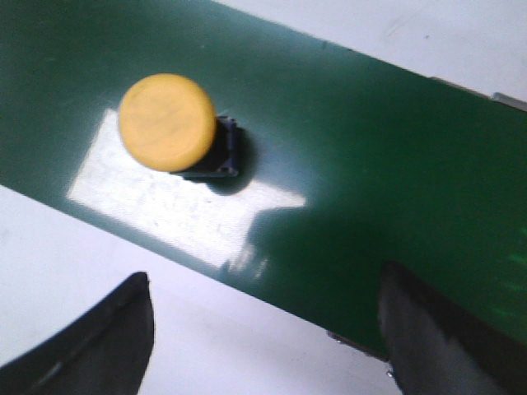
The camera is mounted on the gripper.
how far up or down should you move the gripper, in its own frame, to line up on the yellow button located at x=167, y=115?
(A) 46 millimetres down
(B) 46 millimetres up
(B)
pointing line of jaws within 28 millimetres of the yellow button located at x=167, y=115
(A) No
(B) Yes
(A)
